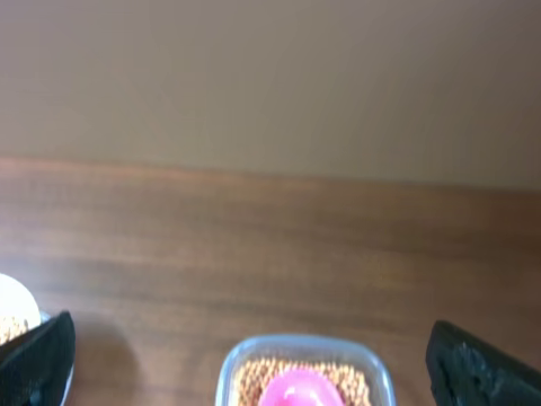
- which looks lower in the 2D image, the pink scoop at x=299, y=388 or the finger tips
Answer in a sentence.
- The pink scoop at x=299, y=388 is lower in the 2D image.
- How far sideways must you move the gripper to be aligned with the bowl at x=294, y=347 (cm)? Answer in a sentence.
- In the left-right direction, the bowl at x=294, y=347 is displaced from the claw by 4.1 centimeters right.
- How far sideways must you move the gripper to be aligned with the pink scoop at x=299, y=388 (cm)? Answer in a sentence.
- In the left-right direction, the pink scoop at x=299, y=388 is displaced from the claw by 4.4 centimeters right.
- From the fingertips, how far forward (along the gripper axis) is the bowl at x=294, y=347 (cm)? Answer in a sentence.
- Along the gripper's pointing direction, the bowl at x=294, y=347 lies ahead of the fingertips by 19.6 centimeters.
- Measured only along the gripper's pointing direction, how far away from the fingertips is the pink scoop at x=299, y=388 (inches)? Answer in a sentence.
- For the fingertips to be even with the pink scoop at x=299, y=388, the arm must advance 6.7 inches.
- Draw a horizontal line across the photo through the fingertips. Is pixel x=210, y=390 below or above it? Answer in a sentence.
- Pixel x=210, y=390 appears below the fingertips in the photo.
